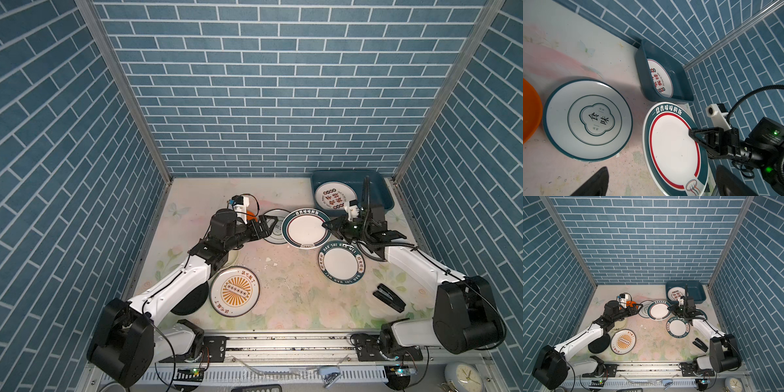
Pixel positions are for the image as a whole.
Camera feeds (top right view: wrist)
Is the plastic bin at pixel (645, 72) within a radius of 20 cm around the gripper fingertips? no
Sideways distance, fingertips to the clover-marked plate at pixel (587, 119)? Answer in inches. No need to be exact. My estimate is 7 in left.
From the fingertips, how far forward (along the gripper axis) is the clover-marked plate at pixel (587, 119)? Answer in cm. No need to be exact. Roughly 15 cm ahead of the tips.
